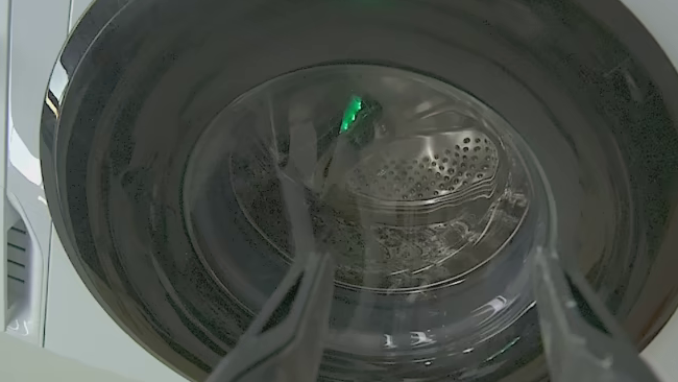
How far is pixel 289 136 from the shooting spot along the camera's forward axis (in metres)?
0.427

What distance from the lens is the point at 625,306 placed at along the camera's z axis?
1.212ft

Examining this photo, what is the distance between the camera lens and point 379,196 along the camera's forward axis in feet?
1.547

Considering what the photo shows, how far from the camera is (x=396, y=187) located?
0.460 metres

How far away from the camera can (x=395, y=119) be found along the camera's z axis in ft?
1.366

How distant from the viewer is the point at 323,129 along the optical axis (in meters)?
0.424

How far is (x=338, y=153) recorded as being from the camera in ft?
1.451

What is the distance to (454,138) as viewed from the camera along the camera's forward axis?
1.378ft

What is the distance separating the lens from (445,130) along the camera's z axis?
41.7cm
